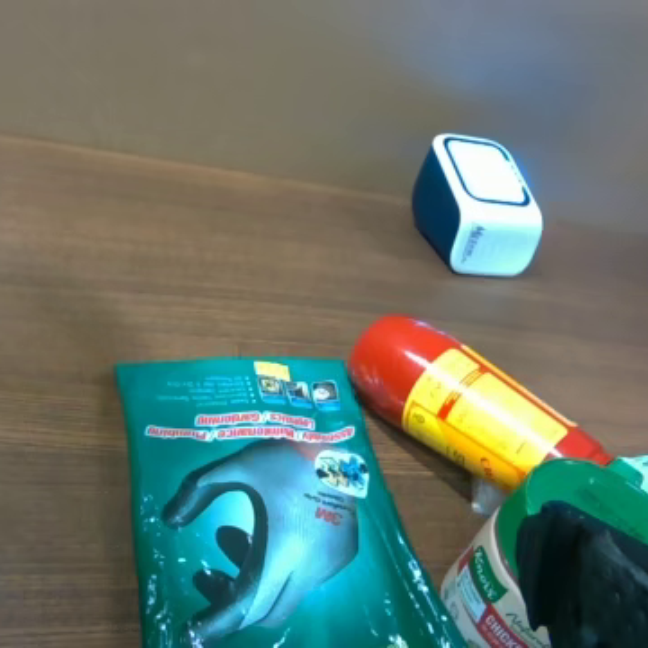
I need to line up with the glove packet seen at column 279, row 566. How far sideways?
Right 10 millimeters
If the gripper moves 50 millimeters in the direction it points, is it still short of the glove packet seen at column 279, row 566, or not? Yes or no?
Yes
